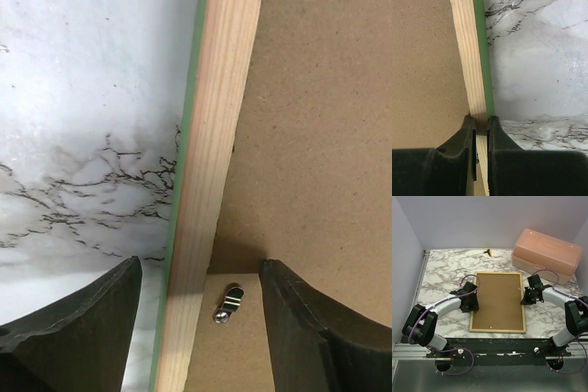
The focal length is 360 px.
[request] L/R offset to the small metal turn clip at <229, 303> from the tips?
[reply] 1.1 centimeters right
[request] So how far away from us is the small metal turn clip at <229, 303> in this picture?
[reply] 16.9 centimeters
